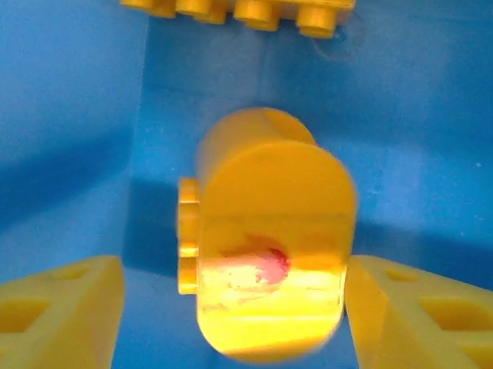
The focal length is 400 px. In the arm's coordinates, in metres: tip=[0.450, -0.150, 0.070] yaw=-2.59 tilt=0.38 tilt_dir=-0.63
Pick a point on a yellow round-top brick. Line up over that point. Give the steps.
Yellow round-top brick: at (269, 219)
Where the gripper would land: (233, 278)
Gap right in the picture ≈ 0.008 m
Gap up in the picture ≈ 0.014 m
Picture right, in the arm's axes = (cos(yaw), sin(yaw)) = (cos(-2.59), sin(-2.59)) = (-0.852, -0.524)
Picture up, in the arm's axes = (-sin(yaw), cos(yaw)) = (0.524, -0.852)
Move = gap right * picture right + gap up * picture up = 0.008 * (-0.852, -0.524) + 0.014 * (0.524, -0.852) = (0.001, -0.016) m
Goal = tip + move = (0.450, -0.150) + (0.001, -0.016) = (0.451, -0.166) m
Length of the move = sqrt(0.001^2 + (-0.016)^2) = 0.016 m
Lined up before moving (within 0.02 m)? 0.016 < 0.02, so yes
